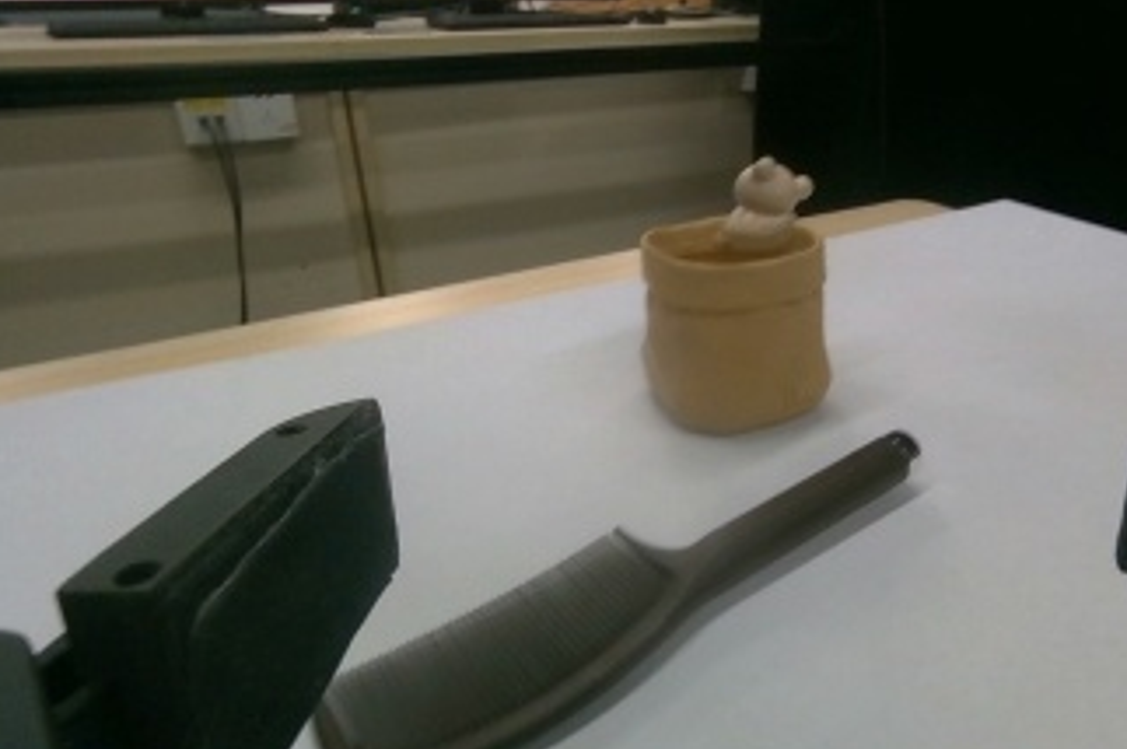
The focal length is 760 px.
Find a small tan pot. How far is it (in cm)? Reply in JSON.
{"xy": [733, 306], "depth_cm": 29.4}
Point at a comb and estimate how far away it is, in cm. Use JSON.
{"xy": [442, 705], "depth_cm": 19.7}
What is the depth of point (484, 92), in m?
1.43
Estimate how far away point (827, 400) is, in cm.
35.1
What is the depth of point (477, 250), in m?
1.56
